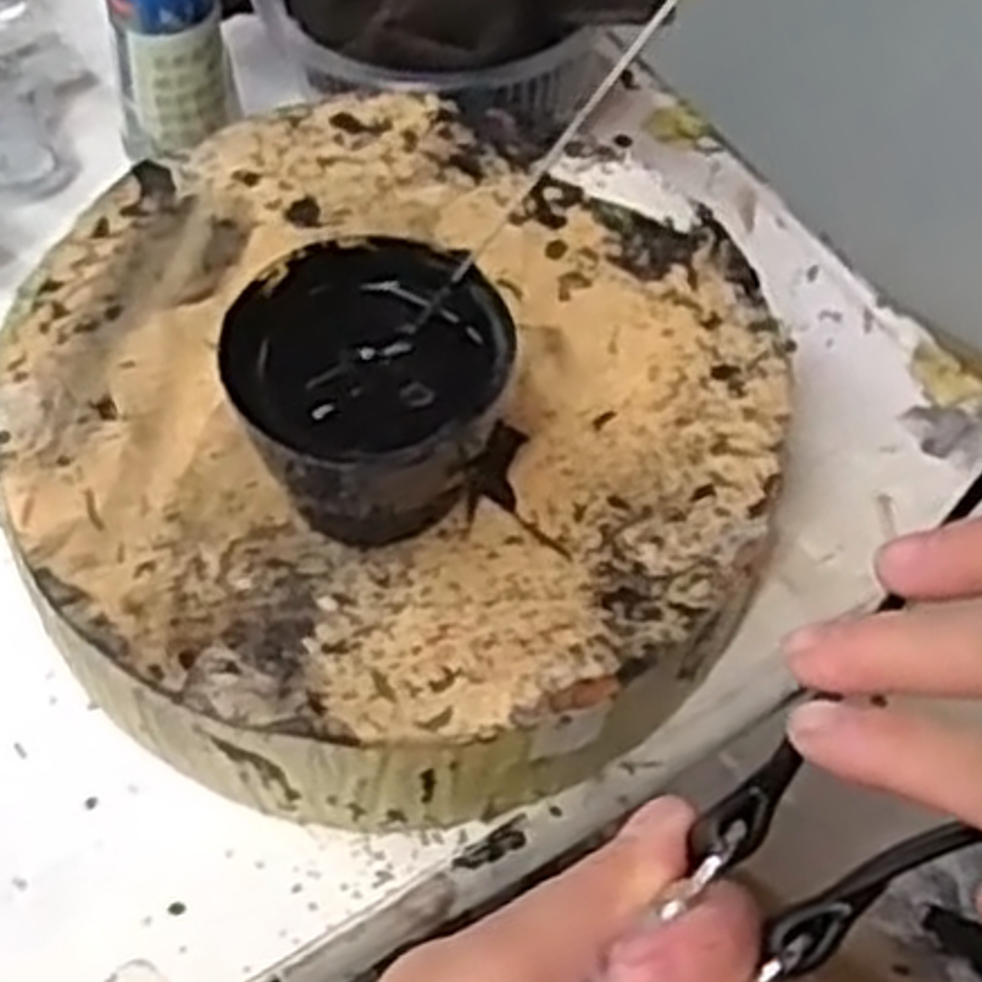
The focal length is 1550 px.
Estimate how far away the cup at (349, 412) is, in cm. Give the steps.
Edge pixels: (367, 235), (367, 548)
Real size ≈ 7.2 cm
Apparent size = 548 - 235 = 313 px
Distance from the camera = focal length × real size / apparent size = 1550 × 7.2 / 313 = 35.7 cm
